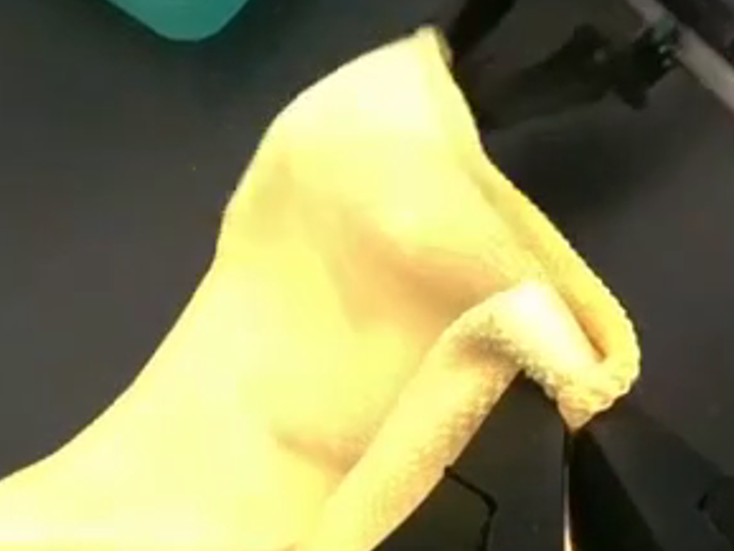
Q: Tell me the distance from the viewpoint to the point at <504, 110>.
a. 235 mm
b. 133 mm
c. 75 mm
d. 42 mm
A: a.
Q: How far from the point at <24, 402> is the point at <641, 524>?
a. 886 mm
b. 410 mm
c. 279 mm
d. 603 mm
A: c.
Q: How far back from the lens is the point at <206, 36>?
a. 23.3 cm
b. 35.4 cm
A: b.
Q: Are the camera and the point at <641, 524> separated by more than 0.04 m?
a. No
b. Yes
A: b.
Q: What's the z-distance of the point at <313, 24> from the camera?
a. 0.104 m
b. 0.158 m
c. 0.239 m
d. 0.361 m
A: d.
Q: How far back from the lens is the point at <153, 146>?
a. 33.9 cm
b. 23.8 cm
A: a.
